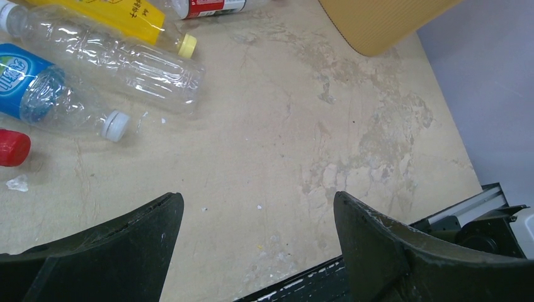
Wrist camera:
(1) If the photo were rotated 90 degrees clockwise, which would be further right: the yellow bottle at (x=132, y=16) or the red cap at (x=16, y=143)?
A) the yellow bottle
B) the red cap
Solution: A
(2) Suppose the lens faces south horizontally: is the blue-labelled bottle at (x=47, y=97) more to the east or west of the image centre?
A) east
B) west
Solution: A
(3) Treated as a south-up map, would the yellow bottle at (x=132, y=16) lie to the north of the blue-labelled bottle at (x=47, y=97)?
A) yes
B) no
Solution: B
(4) If the items were listed from top to bottom as they appear in the image, would the blue-labelled bottle at (x=47, y=97) come after the red cap at (x=16, y=143)?
A) no
B) yes
Solution: A
(5) If you listed the objects in the order a Hebrew reader scans a line, which comes first, the yellow bottle at (x=132, y=16) or the red cap at (x=16, y=143)?
A) the red cap
B) the yellow bottle
Solution: B
(6) With pixel columns counted from the left edge, is the yellow bottle at (x=132, y=16)'s column minus the centre column negative or positive?
A) negative
B) positive
Solution: A
